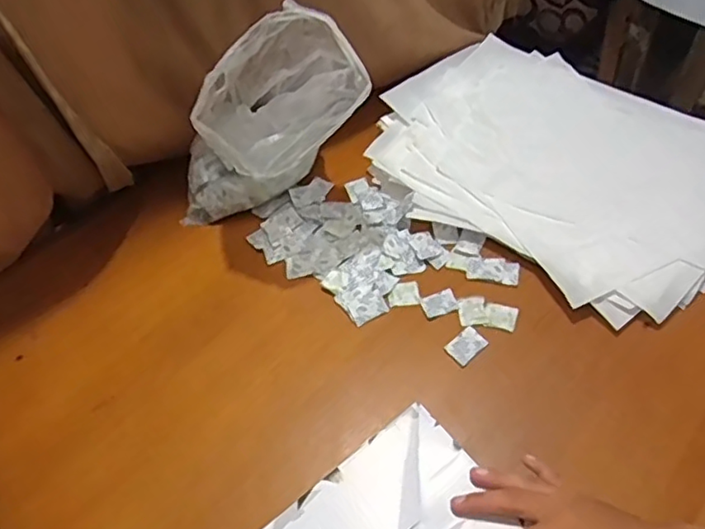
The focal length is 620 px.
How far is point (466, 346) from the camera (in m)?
0.661
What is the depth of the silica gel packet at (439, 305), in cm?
69.3
